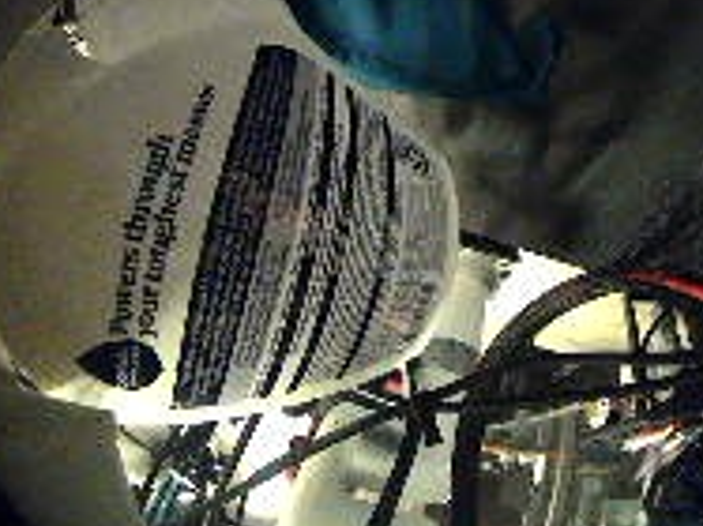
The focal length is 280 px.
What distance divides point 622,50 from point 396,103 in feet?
0.547

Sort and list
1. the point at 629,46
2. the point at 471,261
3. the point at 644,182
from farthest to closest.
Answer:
the point at 471,261
the point at 644,182
the point at 629,46

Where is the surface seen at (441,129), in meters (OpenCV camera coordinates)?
(0.067, -0.099, 0.189)

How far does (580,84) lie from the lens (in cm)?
11.6

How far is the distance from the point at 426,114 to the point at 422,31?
0.212 feet

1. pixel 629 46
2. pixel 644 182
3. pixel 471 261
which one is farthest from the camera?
pixel 471 261

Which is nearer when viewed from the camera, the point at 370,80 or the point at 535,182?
the point at 370,80

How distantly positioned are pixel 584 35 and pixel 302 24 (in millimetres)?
182

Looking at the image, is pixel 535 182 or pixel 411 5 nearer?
pixel 411 5

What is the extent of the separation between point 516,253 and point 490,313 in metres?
1.612

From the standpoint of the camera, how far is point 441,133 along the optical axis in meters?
0.192

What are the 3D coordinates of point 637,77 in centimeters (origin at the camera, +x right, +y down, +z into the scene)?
(17.8, -10.2, 9.1)

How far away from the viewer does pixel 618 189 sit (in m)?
0.156

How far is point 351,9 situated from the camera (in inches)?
5.26

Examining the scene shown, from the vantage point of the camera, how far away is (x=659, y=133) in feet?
0.353

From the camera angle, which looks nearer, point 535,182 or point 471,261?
point 535,182

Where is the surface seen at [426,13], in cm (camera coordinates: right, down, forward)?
(4.0, -14.6, 12.0)

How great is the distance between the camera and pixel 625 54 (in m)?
0.085

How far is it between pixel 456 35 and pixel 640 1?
0.404ft

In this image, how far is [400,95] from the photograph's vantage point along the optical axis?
0.597ft

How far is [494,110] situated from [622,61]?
0.314 feet

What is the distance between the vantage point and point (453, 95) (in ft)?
0.452

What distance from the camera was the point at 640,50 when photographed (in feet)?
0.254
